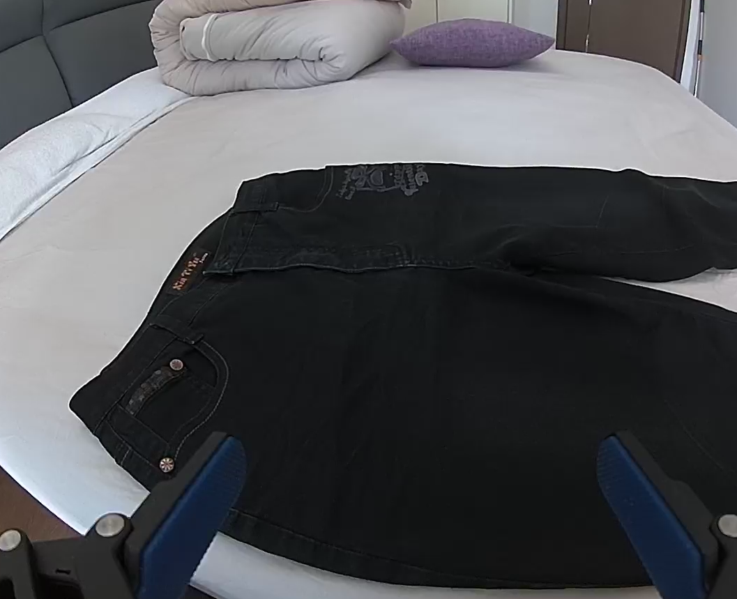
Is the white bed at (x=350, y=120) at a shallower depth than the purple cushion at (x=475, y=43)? yep
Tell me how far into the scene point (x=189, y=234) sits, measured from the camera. around 50.0 cm
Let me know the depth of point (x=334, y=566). around 18.9 cm
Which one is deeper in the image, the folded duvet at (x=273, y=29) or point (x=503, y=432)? the folded duvet at (x=273, y=29)
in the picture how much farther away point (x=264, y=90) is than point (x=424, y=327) around 75.4 cm
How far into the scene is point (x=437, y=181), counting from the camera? around 44.9 cm
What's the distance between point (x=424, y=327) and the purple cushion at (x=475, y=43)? around 107.7 cm
